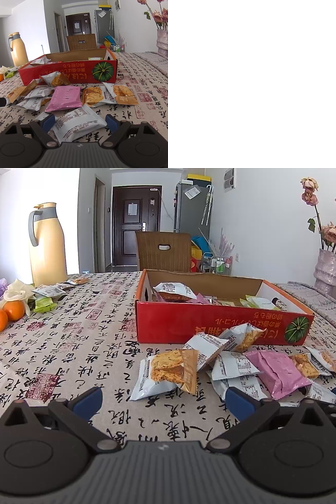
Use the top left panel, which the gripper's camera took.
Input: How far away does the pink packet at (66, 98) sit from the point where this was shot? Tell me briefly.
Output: Somewhere near 191 mm.
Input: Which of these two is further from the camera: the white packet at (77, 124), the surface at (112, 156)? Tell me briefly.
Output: The white packet at (77, 124) sits farther back.
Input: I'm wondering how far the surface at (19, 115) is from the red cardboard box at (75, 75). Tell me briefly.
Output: 181 mm or so.
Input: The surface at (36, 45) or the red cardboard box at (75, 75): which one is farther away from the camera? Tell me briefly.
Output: It's the surface at (36, 45).
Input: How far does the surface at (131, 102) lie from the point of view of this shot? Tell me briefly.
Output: Its depth is about 177 mm.
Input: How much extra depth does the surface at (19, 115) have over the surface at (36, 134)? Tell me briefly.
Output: 119 mm behind.
